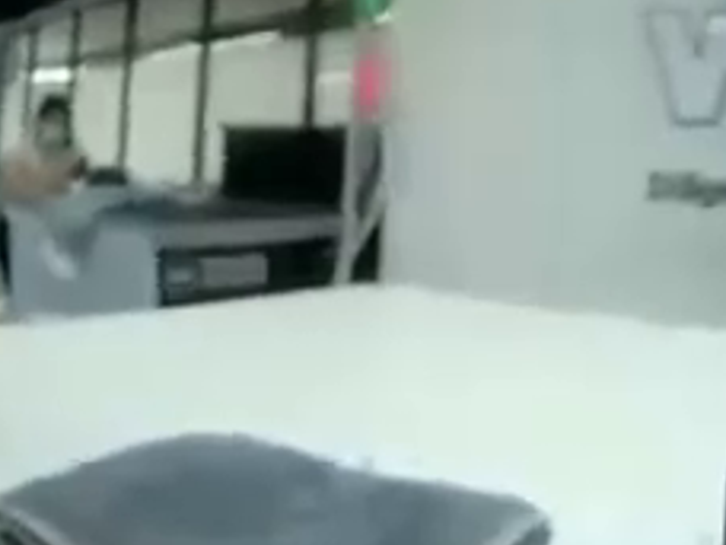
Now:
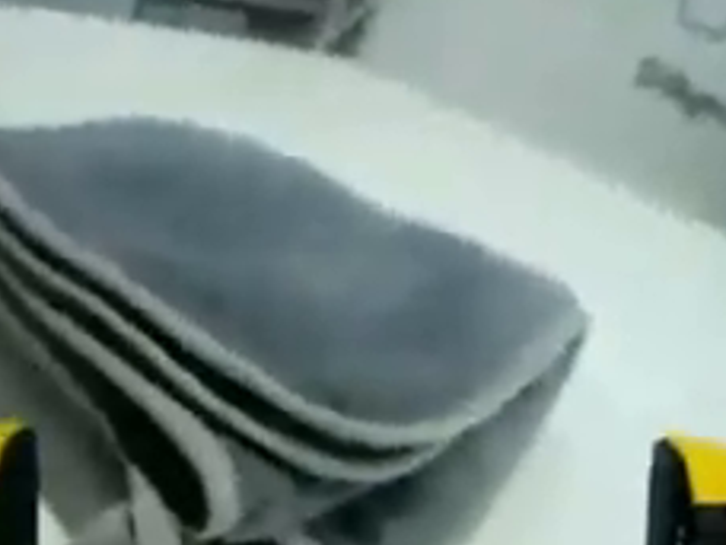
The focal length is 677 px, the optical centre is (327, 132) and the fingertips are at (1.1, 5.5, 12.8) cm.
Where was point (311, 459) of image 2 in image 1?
out of view
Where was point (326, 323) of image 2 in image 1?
out of view
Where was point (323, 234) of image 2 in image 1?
[306, 503]
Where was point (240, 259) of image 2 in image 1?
[235, 543]
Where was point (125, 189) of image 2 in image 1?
[143, 506]
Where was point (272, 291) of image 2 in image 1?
out of view
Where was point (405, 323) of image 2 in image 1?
out of view
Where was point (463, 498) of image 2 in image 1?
out of view
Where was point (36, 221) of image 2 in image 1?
out of view
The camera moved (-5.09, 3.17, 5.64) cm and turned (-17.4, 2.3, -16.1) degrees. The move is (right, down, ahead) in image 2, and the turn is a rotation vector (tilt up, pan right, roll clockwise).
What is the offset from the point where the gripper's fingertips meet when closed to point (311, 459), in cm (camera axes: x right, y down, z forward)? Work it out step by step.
Same point in image 1: out of view, so can't triangulate
Depth: about 12.1 cm
Right of the camera: about -0.3 cm
Down from the camera: about 6.4 cm
Offset = (right, down, depth) - fingertips = (-0.3, 6.4, 12.1) - (1.1, 5.5, 12.8) = (-1.4, 0.9, -0.7) cm
Is that point where the fingertips would close? yes
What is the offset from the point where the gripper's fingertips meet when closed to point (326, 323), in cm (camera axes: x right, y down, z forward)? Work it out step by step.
Same point in image 1: out of view, so can't triangulate
Depth: about 16.1 cm
Right of the camera: about 0.0 cm
Down from the camera: about 4.7 cm
Offset = (right, down, depth) - fingertips = (0.0, 4.7, 16.1) - (1.1, 5.5, 12.8) = (-1.1, -0.8, 3.3) cm
Is that point where the fingertips would close? no
